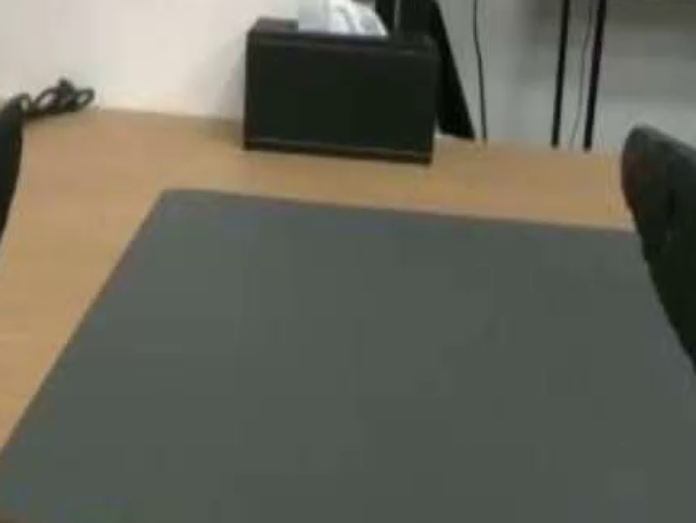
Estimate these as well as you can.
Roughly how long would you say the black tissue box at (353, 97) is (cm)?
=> 20.2 cm
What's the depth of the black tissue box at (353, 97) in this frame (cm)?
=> 82.7 cm
